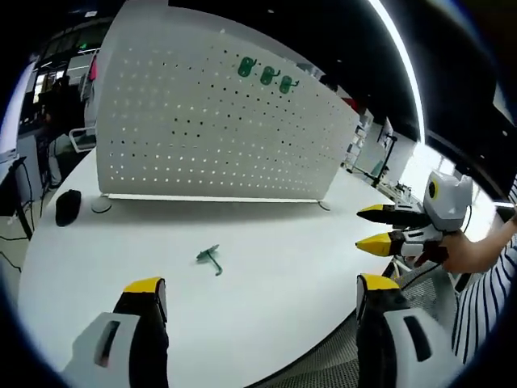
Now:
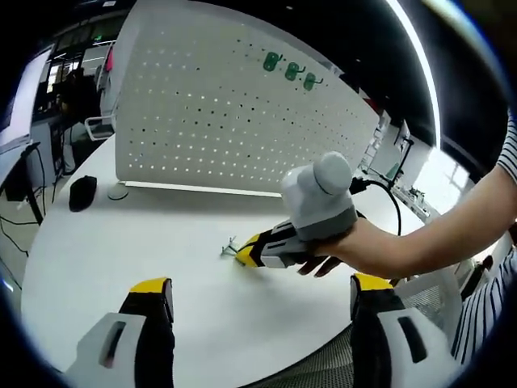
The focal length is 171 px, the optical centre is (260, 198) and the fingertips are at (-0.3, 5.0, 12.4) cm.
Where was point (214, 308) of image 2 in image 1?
[202, 312]
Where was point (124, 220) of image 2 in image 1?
[109, 232]
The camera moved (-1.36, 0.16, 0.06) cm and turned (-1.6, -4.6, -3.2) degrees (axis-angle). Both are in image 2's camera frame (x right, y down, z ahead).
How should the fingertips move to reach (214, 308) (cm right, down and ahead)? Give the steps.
In image 1: (202, 312)
Lens distortion: too large to triangulate
Depth ≈ 17.8 cm
Right of the camera ≈ -5.7 cm
Down from the camera ≈ 13.7 cm
Offset = (right, down, depth) - fingertips = (-5.7, 13.7, 17.8) - (-0.3, 5.0, 12.4) = (-5.4, 8.7, 5.4) cm
Between the fingers? no
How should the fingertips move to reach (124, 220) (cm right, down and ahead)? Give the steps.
In image 1: (109, 232)
Lens distortion: too large to triangulate
Depth ≈ 22.7 cm
Right of the camera ≈ -23.4 cm
Down from the camera ≈ 3.7 cm
Offset = (right, down, depth) - fingertips = (-23.4, 3.7, 22.7) - (-0.3, 5.0, 12.4) = (-23.1, -1.3, 10.3) cm
Between the fingers? no
